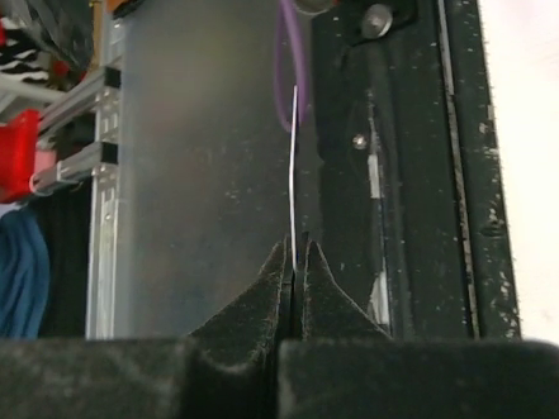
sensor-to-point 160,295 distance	61.0 centimeters
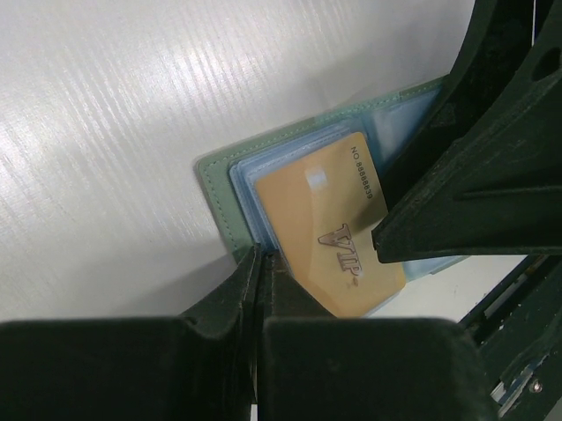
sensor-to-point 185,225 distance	13.8 centimeters
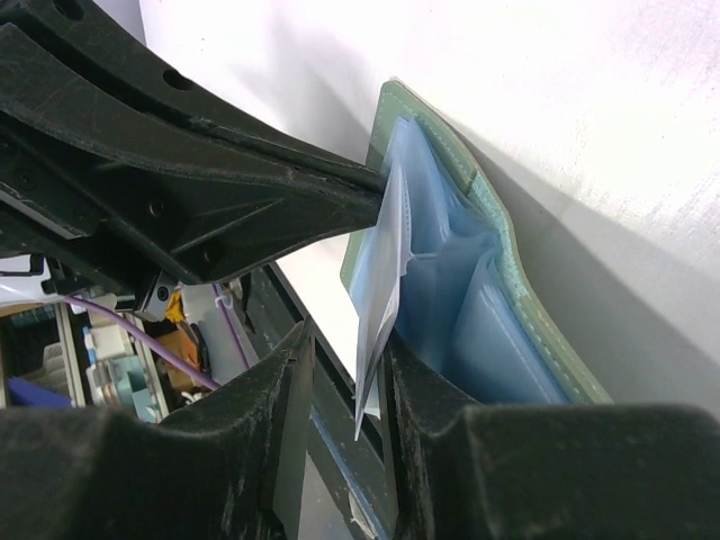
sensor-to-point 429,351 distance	13.2 centimeters
